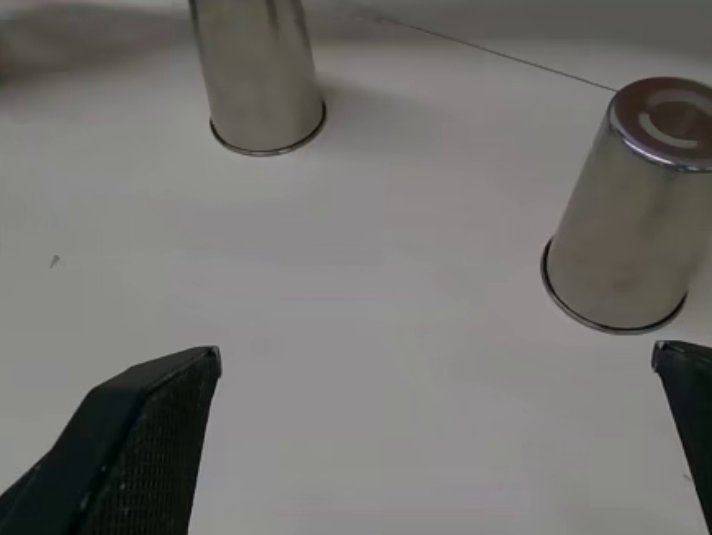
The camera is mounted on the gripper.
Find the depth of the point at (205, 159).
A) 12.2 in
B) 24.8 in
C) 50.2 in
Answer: A) 12.2 in
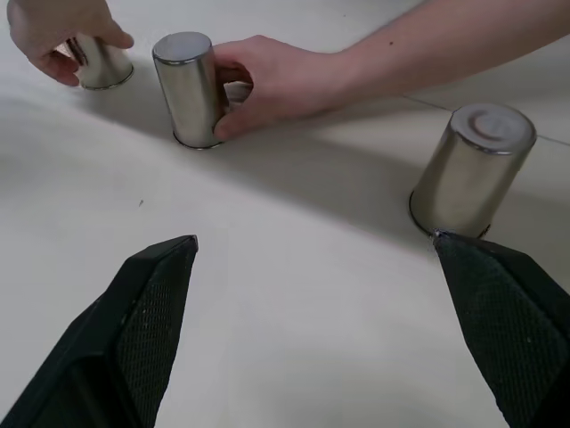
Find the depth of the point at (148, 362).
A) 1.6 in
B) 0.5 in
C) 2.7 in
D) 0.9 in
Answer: C) 2.7 in
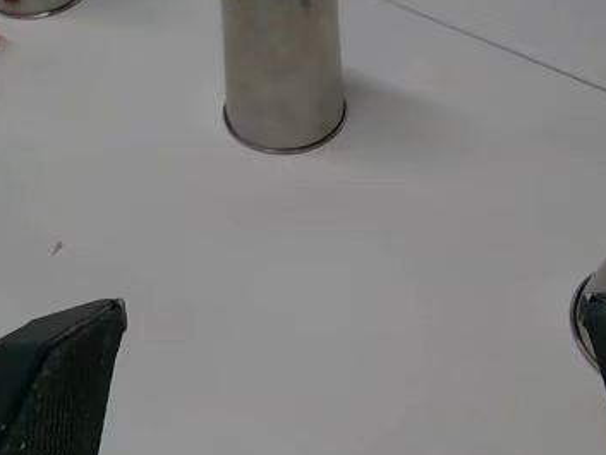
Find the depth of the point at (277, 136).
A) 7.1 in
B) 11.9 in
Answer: B) 11.9 in
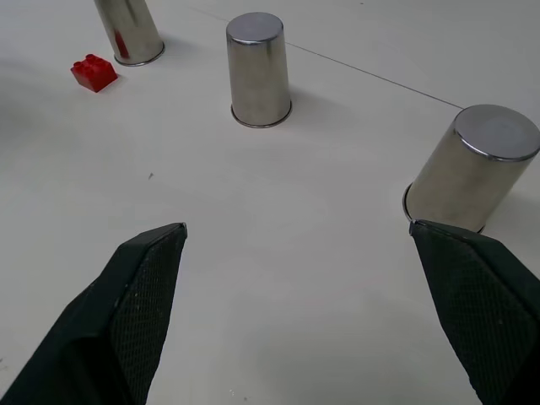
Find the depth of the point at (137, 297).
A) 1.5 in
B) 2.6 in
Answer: B) 2.6 in
